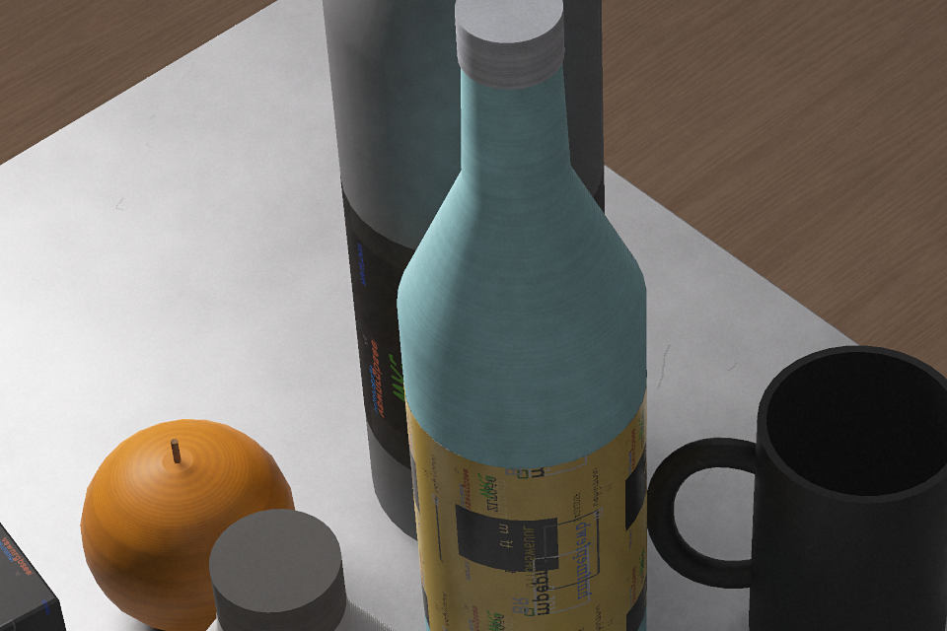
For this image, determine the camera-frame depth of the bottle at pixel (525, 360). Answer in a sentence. The distance from the camera to the bottle at pixel (525, 360) is 34 inches.
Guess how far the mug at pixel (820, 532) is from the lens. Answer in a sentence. Measured from the camera, the mug at pixel (820, 532) is 37 inches away.
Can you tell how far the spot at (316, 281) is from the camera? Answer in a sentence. From the lens, the spot at (316, 281) is about 46 inches away.
